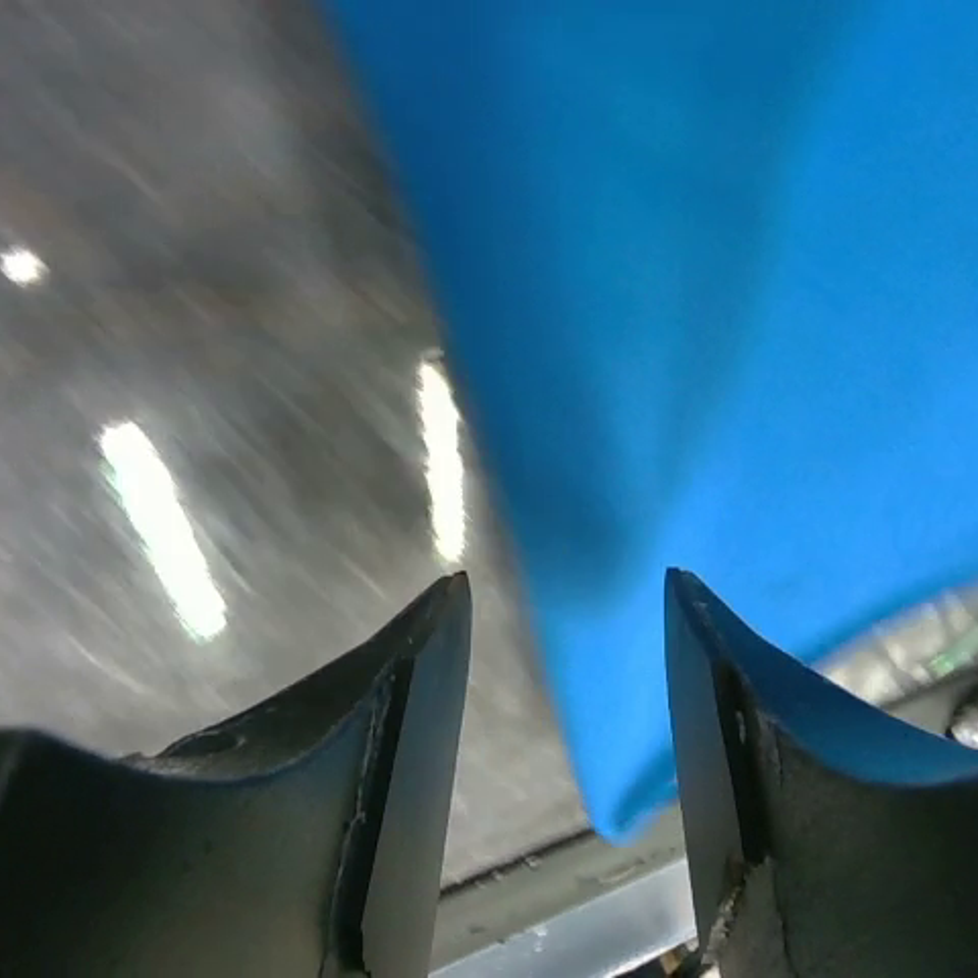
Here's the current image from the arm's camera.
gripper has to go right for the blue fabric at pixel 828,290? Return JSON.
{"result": true}
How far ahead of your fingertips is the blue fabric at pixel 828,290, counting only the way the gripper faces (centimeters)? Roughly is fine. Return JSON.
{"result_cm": 3}
